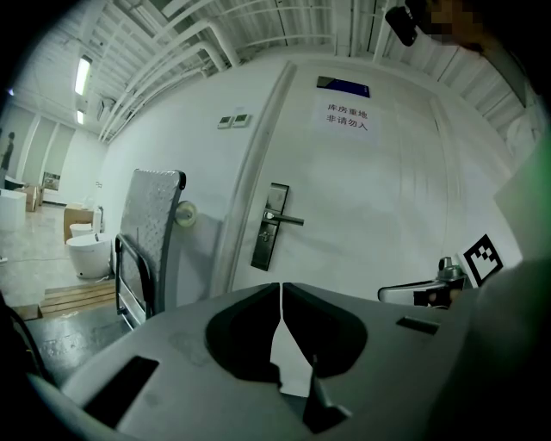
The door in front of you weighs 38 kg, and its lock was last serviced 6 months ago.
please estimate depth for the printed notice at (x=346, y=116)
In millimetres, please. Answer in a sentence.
From the lens, the printed notice at (x=346, y=116) is about 427 mm away.
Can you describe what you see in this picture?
A wide-angle view past my gripper shows a closed white door with a metal handle and a notice in Chinese, with a folded cart against the wall to the left and a white toilet further back in the room.
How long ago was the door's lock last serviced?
6 months ago
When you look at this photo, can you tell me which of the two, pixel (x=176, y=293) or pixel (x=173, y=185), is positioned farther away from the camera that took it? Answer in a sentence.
Of pixel (x=176, y=293) and pixel (x=173, y=185), the one farther from the camera is pixel (x=176, y=293).
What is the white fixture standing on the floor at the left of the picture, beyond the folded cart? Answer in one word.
Toilet
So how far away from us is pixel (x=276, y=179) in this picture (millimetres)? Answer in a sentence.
Seen from the camera, pixel (x=276, y=179) lies at a depth of 478 mm.
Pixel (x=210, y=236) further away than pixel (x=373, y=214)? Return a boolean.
True
